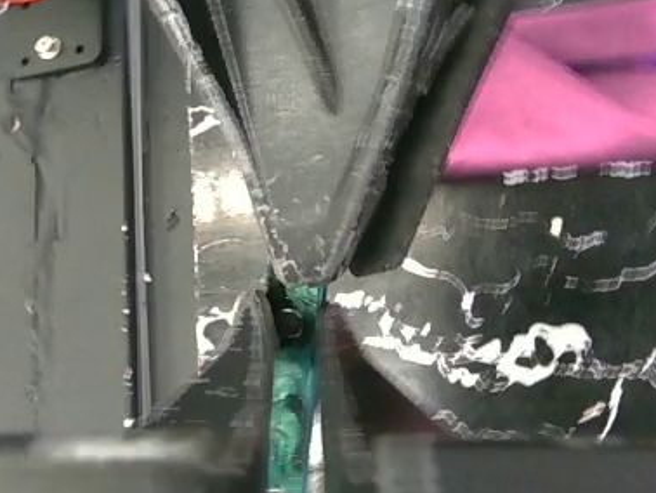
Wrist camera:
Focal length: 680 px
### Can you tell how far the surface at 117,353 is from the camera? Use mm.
389mm

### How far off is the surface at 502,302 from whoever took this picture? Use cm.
34.4cm

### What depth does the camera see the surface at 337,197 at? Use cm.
11.3cm

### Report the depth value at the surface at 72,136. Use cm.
41.5cm

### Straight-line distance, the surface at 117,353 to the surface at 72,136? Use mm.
137mm

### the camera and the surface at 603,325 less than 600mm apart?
Yes

